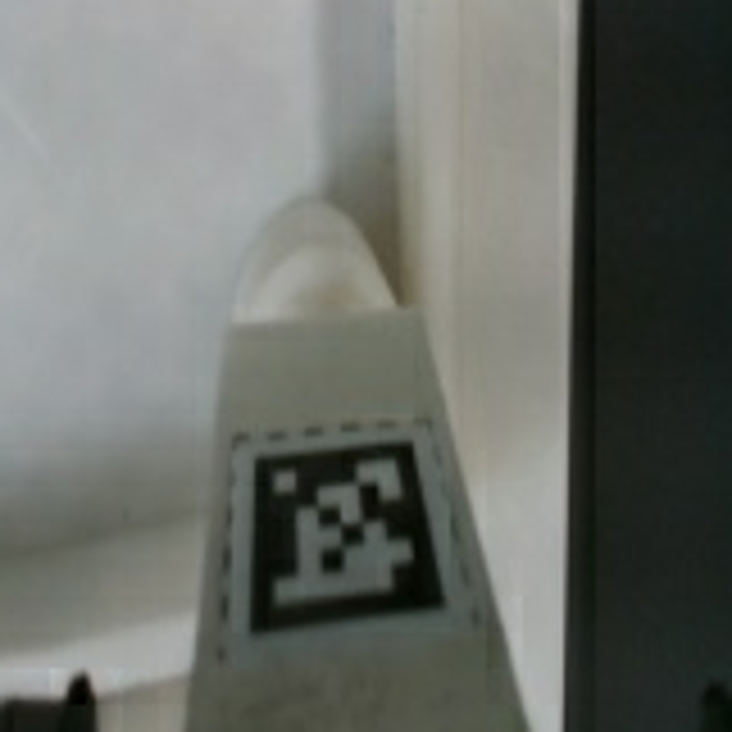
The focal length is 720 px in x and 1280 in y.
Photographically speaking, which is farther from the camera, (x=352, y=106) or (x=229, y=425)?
(x=352, y=106)

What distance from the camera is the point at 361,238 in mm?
144

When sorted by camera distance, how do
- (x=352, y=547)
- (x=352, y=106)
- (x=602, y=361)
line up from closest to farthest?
1. (x=352, y=547)
2. (x=352, y=106)
3. (x=602, y=361)

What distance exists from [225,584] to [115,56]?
0.260 feet

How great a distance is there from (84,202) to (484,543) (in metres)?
0.084

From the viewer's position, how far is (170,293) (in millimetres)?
142

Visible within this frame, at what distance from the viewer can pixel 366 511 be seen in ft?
0.272

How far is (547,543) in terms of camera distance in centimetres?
13.7

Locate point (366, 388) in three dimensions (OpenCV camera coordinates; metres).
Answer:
(0.000, 0.002, 0.097)

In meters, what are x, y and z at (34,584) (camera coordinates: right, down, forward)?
(-0.065, 0.024, 0.139)

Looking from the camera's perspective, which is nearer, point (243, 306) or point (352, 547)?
point (352, 547)

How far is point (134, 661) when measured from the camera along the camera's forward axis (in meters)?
0.126

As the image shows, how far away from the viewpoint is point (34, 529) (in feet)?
0.474

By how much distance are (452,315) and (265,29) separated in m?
0.048

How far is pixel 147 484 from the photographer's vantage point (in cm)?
14.7

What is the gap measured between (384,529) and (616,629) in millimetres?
115

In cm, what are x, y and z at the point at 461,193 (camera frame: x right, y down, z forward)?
(1.6, -1.7, 12.3)

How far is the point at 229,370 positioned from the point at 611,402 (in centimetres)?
10.0

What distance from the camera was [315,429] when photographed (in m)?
0.092

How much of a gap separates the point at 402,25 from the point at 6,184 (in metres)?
0.076

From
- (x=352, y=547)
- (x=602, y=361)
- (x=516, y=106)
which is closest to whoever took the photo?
(x=352, y=547)

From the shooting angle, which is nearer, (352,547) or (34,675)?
(352,547)

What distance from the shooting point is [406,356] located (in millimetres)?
102
